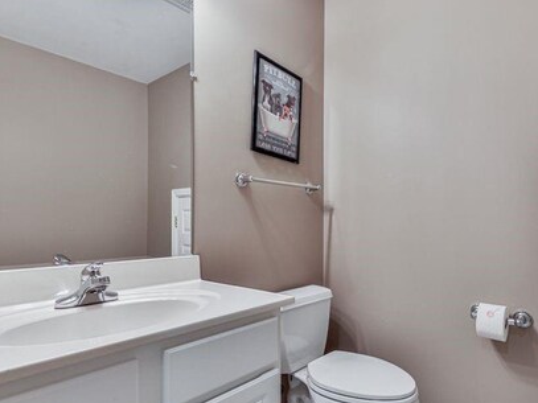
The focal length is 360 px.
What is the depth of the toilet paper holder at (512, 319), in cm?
139.4
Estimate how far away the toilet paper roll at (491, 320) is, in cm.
140.7
